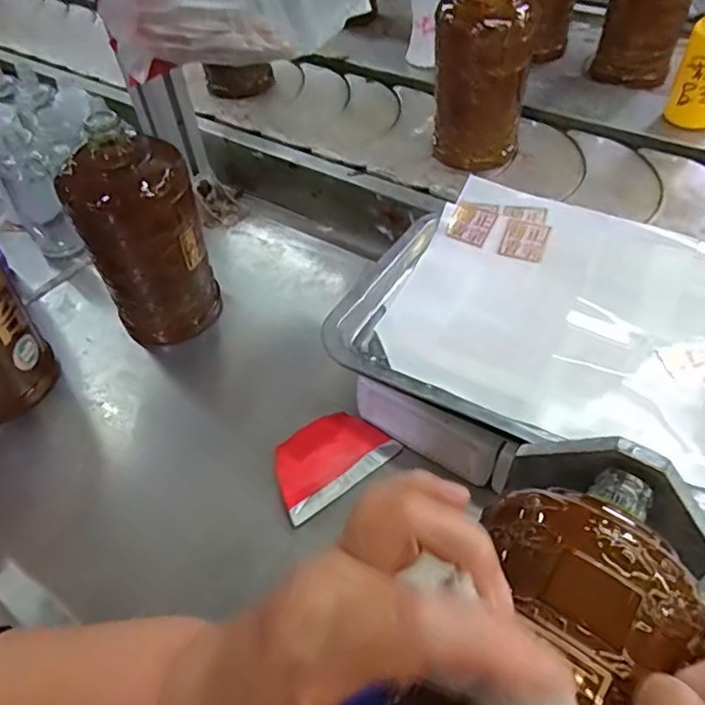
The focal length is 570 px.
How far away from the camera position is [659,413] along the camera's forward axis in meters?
0.360

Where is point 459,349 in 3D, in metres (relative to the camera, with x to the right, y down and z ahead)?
(0.075, -0.002, 0.397)

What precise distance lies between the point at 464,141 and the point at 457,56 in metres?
0.082

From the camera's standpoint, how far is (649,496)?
250mm

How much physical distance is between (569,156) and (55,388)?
1.782 feet

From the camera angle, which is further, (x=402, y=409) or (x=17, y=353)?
(x=17, y=353)

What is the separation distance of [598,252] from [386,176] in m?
0.232

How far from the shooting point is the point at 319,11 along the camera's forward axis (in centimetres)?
47.2

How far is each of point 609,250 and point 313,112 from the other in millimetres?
413

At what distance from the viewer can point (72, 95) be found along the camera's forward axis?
58.6 centimetres

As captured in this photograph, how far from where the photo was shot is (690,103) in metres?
0.575

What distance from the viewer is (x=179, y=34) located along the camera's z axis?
0.401 metres

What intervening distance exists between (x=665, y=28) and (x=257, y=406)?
0.609m

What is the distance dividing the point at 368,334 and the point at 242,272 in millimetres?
182

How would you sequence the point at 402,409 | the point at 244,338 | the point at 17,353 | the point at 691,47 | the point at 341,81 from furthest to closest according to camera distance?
the point at 341,81, the point at 691,47, the point at 244,338, the point at 17,353, the point at 402,409

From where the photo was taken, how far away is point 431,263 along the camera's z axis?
462mm

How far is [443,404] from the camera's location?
14.15 inches

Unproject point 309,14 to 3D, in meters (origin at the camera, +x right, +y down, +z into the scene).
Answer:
(-0.035, -0.280, 0.469)

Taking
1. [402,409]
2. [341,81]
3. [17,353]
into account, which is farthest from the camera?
[341,81]

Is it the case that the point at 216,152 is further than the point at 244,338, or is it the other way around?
the point at 216,152

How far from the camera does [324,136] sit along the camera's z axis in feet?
2.135

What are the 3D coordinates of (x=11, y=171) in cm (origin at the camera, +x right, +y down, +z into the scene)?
(-31.1, -16.5, 51.5)

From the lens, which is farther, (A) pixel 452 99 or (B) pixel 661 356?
(A) pixel 452 99
